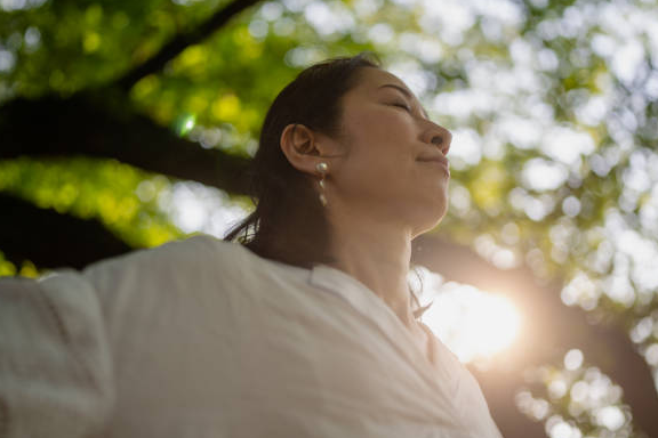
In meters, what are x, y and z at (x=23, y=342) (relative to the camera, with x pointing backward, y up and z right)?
(-0.89, -0.20, -0.48)

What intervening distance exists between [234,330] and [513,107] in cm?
670

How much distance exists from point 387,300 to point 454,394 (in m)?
0.31

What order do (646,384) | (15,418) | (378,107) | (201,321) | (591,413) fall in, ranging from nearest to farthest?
(15,418) < (201,321) < (378,107) < (646,384) < (591,413)

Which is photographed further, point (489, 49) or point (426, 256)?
point (489, 49)

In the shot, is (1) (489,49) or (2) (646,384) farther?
(1) (489,49)

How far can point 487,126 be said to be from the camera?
290 inches

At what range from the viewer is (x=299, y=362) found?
1.14 metres

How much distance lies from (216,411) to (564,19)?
6481 millimetres

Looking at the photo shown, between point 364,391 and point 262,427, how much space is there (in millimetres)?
232

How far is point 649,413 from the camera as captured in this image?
17.3ft

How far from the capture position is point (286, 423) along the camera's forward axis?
1.06m

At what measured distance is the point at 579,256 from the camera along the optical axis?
6.70 meters

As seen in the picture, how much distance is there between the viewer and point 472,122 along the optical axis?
7.36 m

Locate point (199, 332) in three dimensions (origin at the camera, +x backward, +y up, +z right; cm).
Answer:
(-109, -22, -25)

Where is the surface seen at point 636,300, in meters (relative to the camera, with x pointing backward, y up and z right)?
(-6.62, -0.97, 3.65)

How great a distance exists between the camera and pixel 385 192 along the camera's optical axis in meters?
1.65

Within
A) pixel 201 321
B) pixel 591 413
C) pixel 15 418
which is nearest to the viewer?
pixel 15 418

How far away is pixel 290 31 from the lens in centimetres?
710

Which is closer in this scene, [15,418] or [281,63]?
[15,418]

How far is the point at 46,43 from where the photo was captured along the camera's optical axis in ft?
18.4

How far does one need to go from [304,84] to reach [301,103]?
92 mm

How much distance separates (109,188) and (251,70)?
8.91 ft
